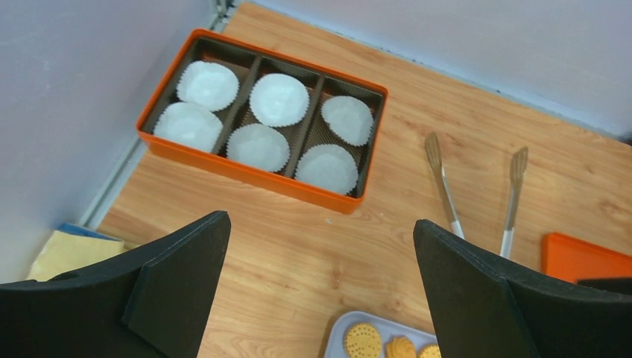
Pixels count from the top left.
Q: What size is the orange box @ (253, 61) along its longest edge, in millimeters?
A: 323 millimeters.
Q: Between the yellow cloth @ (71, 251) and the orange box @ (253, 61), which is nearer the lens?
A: The yellow cloth, I think.
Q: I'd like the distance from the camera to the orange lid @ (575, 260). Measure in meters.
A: The orange lid @ (575, 260) sits about 0.499 meters away.
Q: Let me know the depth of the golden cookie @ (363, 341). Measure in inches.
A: Close to 15.9 inches.
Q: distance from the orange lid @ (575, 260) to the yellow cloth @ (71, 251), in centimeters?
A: Roughly 70.7 centimeters in a straight line.
